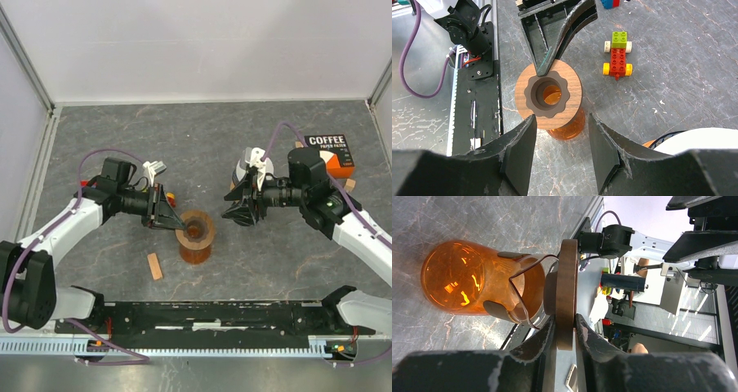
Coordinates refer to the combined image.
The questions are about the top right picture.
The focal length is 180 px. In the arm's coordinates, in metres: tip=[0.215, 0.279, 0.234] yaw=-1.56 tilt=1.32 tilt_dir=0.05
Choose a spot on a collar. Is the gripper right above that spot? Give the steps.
Collar: pixel (549, 95)
Going straight down, the gripper lands at: (578, 153)
Gap right in the picture ≈ -0.034 m
Gap up in the picture ≈ 0.070 m
Picture right, in the arm's axes = (cos(yaw), sin(yaw)) = (cos(-1.56), sin(-1.56)) = (0.011, -1.000)
Picture up, in the arm's axes = (-sin(yaw), cos(yaw)) = (1.000, 0.011)
Move = gap right × picture right + gap up × picture up = -0.034 × (0.011, -1.000) + 0.070 × (1.000, 0.011) = (0.070, 0.035) m
Goal = tip + move = (0.215, 0.279) + (0.070, 0.035) = (0.285, 0.314) m
Distance to move = √(0.070² + 0.035²) = 0.078 m
Lined up (within 0.02 m)? 0.078 ≥ 0.02, so no
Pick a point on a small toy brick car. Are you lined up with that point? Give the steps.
Small toy brick car: pixel (615, 57)
Going straight down, the gripper lands at: (578, 153)
Gap right in the picture ≈ 0.092 m
Gap up in the picture ≈ 0.200 m
Picture right, in the arm's axes = (cos(yaw), sin(yaw)) = (cos(-1.56), sin(-1.56)) = (0.011, -1.000)
Picture up, in the arm's axes = (-sin(yaw), cos(yaw)) = (1.000, 0.011)
Move = gap right × picture right + gap up × picture up = 0.092 × (0.011, -1.000) + 0.200 × (1.000, 0.011) = (0.201, -0.090) m
Goal = tip + move = (0.215, 0.279) + (0.201, -0.090) = (0.416, 0.189) m
Distance to move = √(0.201² + (-0.090)²) = 0.220 m
Lined up (within 0.02 m)? 0.220 ≥ 0.02, so no
